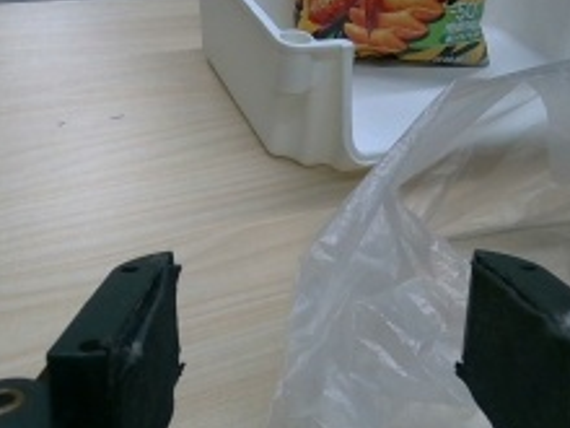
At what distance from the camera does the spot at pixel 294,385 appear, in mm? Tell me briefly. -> Relative to the camera, the spot at pixel 294,385 sits at a depth of 150 millimeters.
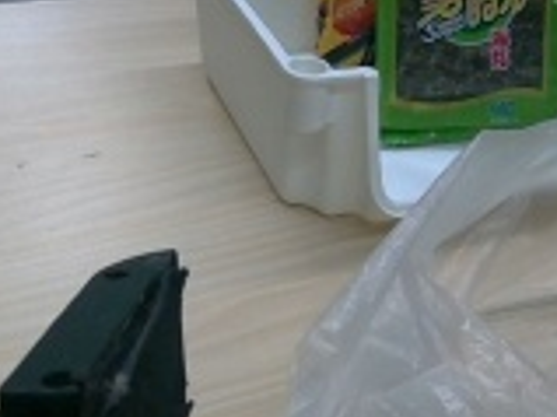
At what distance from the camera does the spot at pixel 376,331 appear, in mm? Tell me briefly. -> Relative to the camera, the spot at pixel 376,331 sits at a depth of 190 millimeters.
